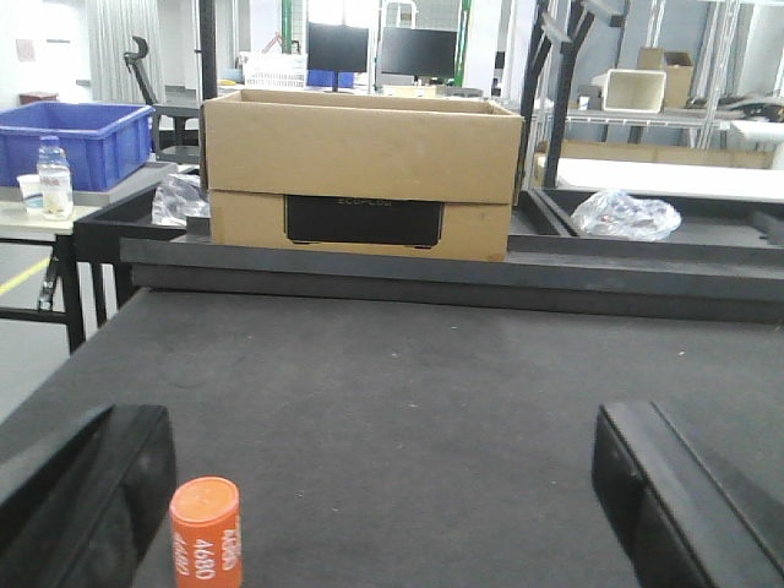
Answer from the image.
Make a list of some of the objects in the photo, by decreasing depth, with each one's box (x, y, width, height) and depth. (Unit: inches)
1. clear plastic bag: [572, 190, 109, 51]; 66.4 in
2. blue plastic crate: [0, 102, 153, 89]; 58.9 in
3. clear plastic bag: [152, 174, 57, 53]; 57.1 in
4. white paper cup: [17, 174, 26, 40]; 55.2 in
5. clear plastic bottle: [38, 136, 36, 85]; 52.9 in
6. cardboard box: [205, 91, 317, 170]; 35.2 in
7. orange cylinder: [169, 477, 74, 111]; 16.4 in

